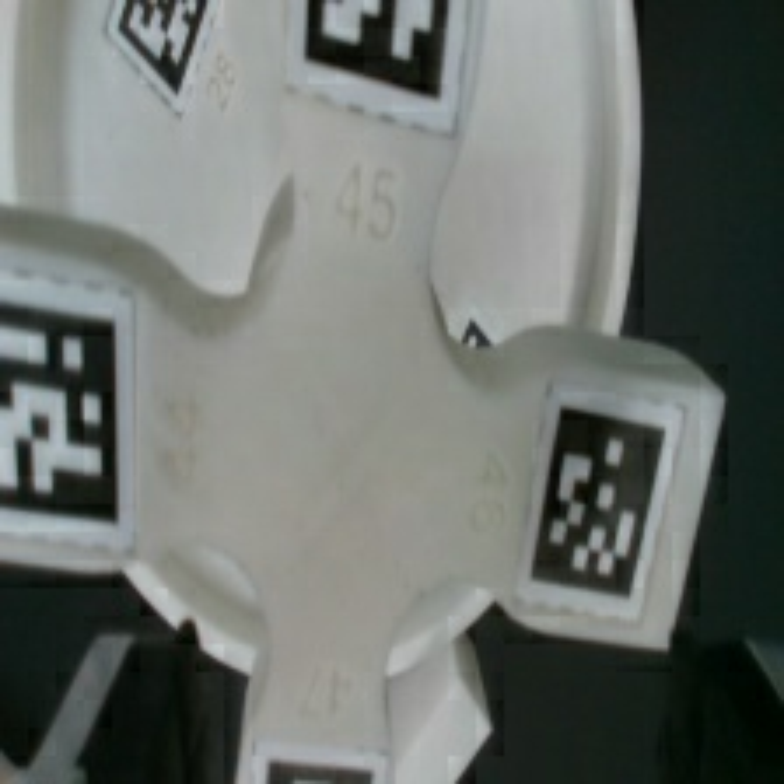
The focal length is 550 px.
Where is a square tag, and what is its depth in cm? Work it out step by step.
Pixel: (607, 460)
Opposite edges: (536, 493), (660, 514)
Span in pixels = sqrt((660 - 536)**2 + (514 - 493)**2) = 126 px
Actual span ~ 2.3 cm
Depth = focal length * actual span / span in pixels = 550 * 2.3 / 126 = 10.0 cm
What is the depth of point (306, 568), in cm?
9.2
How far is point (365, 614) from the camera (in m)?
0.096
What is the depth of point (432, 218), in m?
0.084
